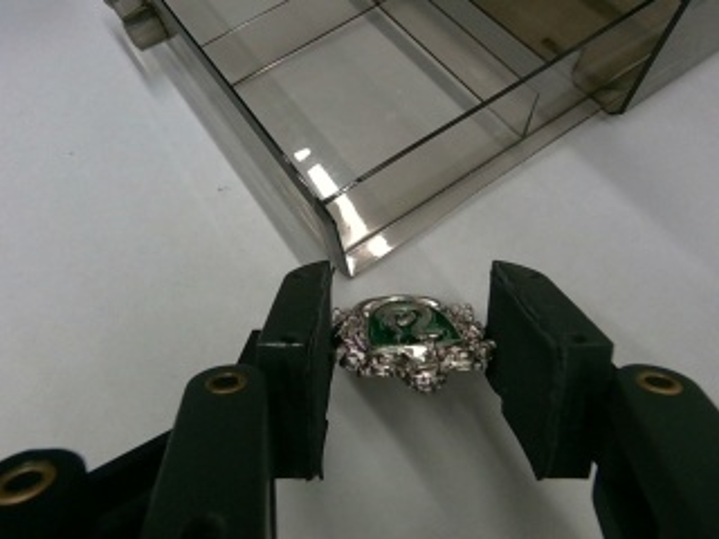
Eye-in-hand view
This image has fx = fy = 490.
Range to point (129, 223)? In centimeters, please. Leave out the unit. 13.9
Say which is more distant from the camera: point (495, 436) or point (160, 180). point (160, 180)
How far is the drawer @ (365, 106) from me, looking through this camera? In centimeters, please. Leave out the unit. 15.2
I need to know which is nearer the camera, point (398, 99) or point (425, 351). point (425, 351)
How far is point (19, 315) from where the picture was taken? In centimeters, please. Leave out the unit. 12.8
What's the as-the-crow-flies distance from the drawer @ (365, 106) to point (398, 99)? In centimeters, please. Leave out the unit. 1.1
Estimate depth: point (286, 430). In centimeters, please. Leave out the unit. 7.0
